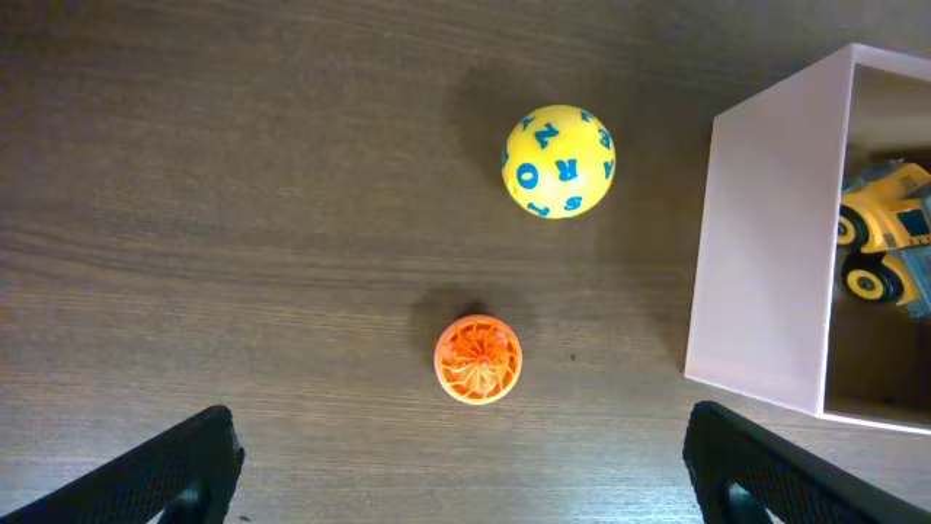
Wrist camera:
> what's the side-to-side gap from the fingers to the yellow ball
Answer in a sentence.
Laterally, the yellow ball lies away from the gripper tips by 4.9 cm to the right.
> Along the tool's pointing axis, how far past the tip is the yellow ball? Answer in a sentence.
Moving straight along its axis, the tool tip reaches the level of the yellow ball after 17.9 cm.
